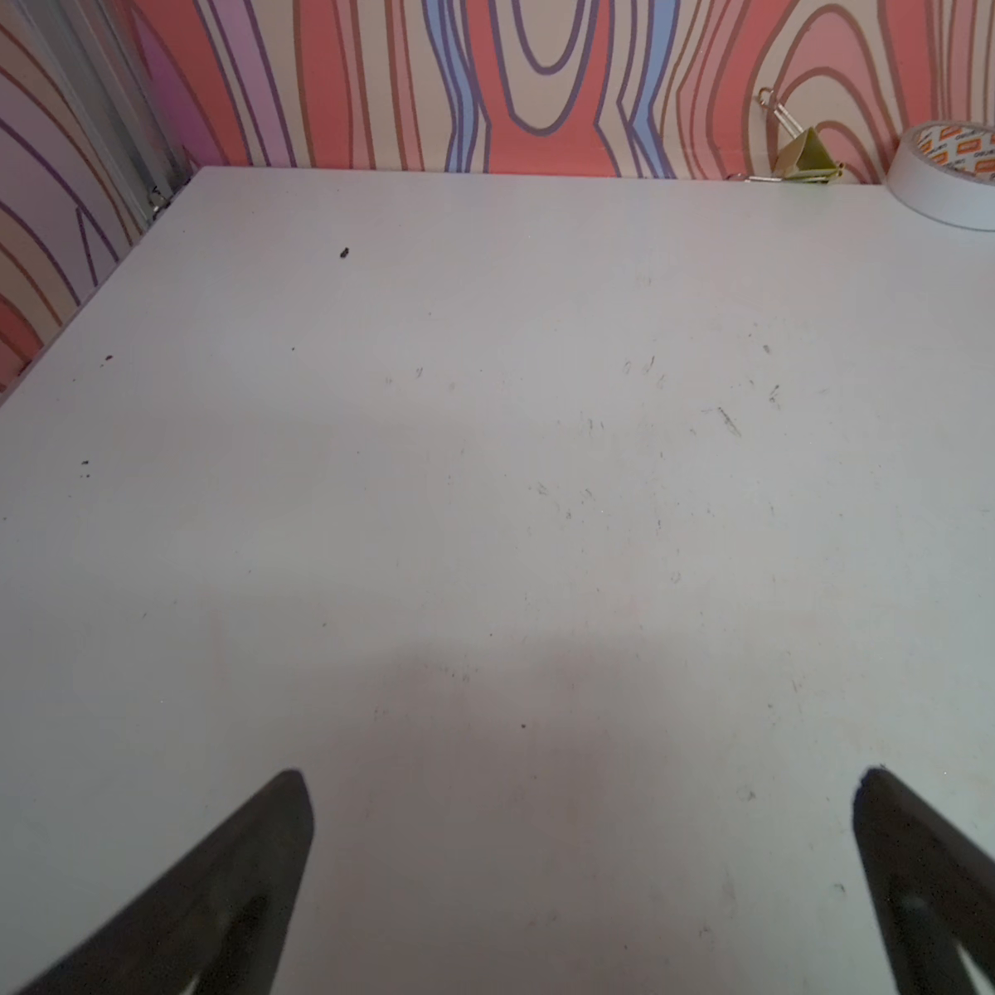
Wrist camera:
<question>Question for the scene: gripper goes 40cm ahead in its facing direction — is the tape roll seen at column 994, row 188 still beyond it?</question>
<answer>No</answer>
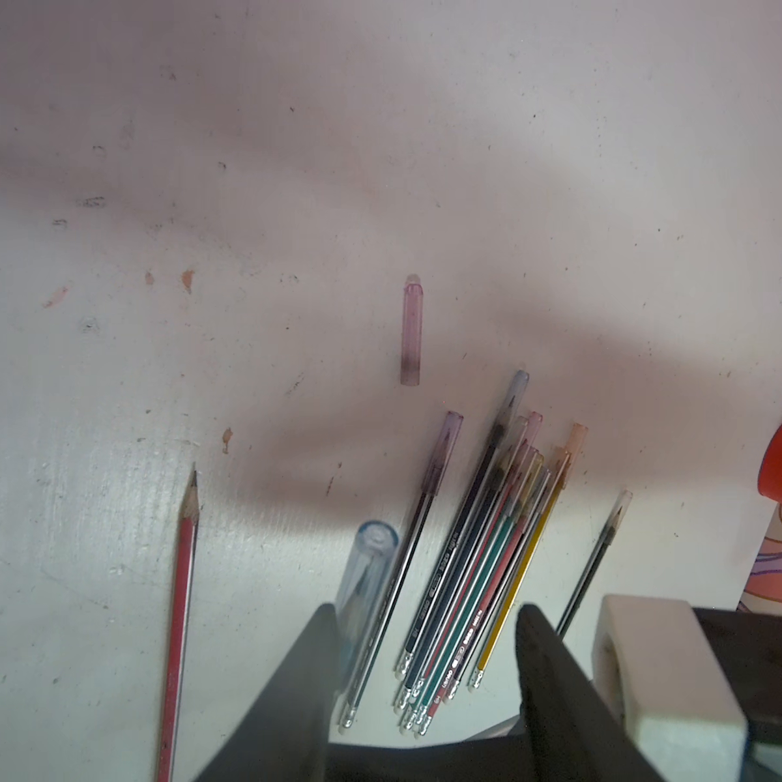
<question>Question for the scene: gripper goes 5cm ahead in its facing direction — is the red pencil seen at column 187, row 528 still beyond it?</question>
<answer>Yes</answer>
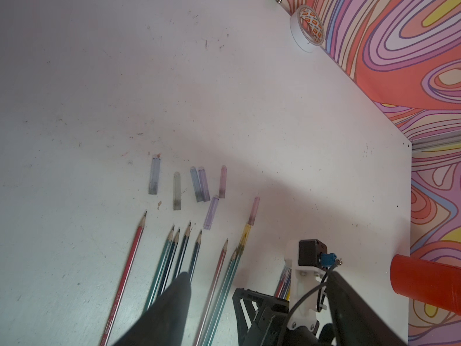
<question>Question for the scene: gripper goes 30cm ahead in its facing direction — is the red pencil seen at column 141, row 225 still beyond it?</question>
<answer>No</answer>
